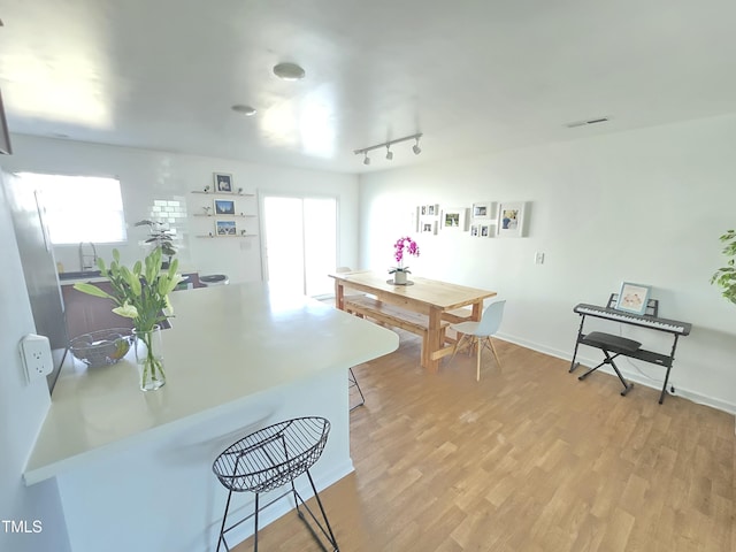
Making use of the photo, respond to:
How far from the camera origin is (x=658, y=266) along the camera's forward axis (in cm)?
277

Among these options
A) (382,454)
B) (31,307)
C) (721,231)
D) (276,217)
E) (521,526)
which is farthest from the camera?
(276,217)

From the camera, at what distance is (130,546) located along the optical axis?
120 cm

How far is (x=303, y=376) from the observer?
1.17m

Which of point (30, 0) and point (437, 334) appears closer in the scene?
point (30, 0)

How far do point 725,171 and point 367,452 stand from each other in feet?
11.2

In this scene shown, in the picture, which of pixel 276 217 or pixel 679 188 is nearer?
pixel 679 188

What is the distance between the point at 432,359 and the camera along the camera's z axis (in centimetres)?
316

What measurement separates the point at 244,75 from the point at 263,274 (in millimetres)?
3622

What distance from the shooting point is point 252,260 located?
194 inches

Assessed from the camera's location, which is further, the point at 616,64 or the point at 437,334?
the point at 437,334

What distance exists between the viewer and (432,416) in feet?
8.06

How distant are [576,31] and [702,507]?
2527 mm

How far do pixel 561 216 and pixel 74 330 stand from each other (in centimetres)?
428

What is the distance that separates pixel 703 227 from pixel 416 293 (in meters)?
2.42

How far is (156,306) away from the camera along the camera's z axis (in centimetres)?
103

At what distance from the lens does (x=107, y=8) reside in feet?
3.96

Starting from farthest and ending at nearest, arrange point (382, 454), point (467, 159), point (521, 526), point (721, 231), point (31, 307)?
1. point (467, 159)
2. point (721, 231)
3. point (382, 454)
4. point (521, 526)
5. point (31, 307)

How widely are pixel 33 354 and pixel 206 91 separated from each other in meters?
1.83

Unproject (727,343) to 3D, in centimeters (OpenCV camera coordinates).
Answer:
(290, 54, 252)

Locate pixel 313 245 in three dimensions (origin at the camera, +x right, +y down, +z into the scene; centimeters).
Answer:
(-99, -55, 563)

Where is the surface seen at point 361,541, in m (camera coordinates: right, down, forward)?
(-0.03, 1.29, 1.52)

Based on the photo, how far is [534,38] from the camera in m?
1.40
